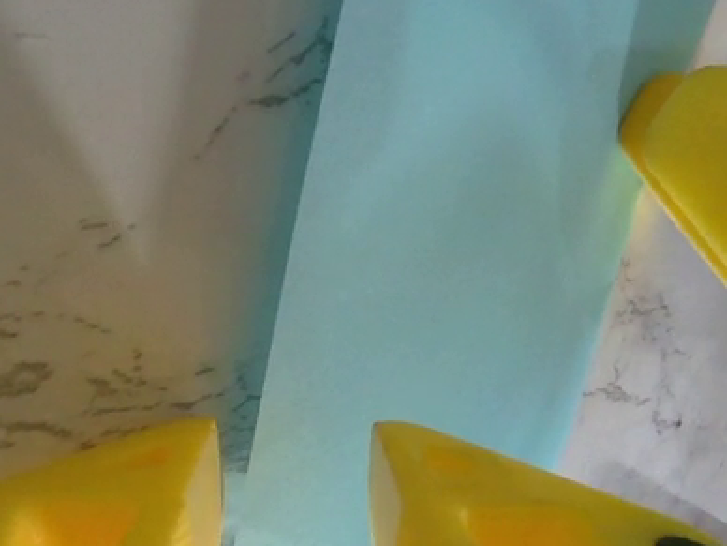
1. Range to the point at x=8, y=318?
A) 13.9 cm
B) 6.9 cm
B) 6.9 cm
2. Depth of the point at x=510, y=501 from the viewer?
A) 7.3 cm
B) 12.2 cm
A) 7.3 cm
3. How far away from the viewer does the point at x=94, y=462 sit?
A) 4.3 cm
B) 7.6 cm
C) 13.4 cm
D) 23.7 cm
B) 7.6 cm
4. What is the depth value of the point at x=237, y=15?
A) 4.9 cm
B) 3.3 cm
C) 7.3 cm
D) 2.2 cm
C) 7.3 cm
